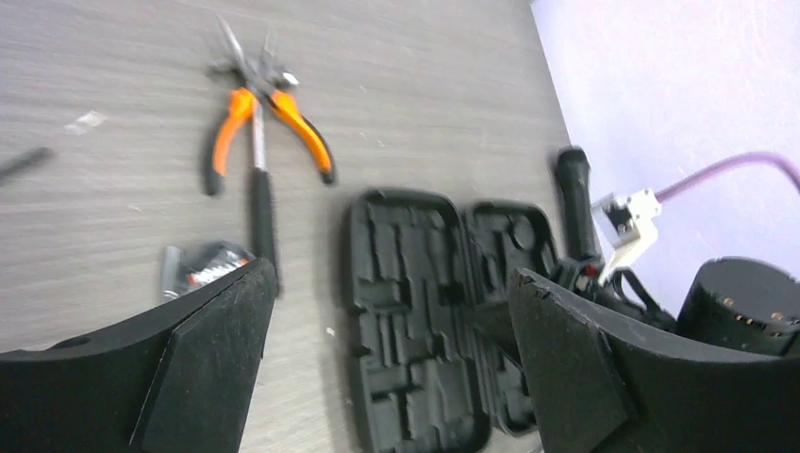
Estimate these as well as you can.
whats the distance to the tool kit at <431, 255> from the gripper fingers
About 27.3 cm.
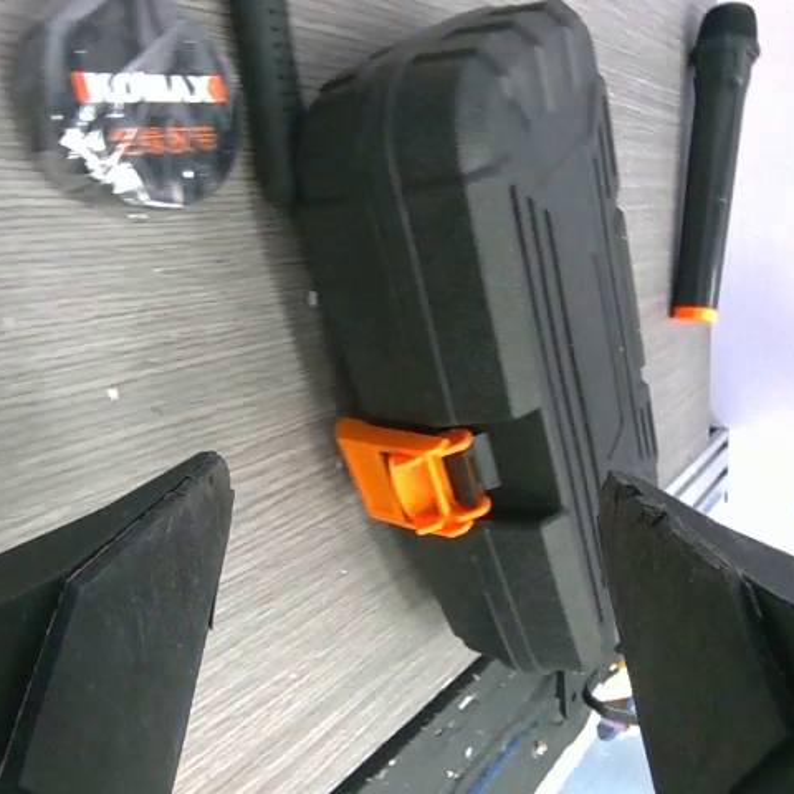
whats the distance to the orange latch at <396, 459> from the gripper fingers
About 8.4 cm.
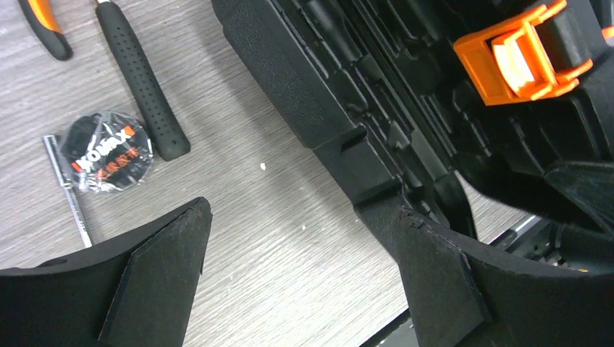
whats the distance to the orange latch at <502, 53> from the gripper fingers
About 11.2 cm.
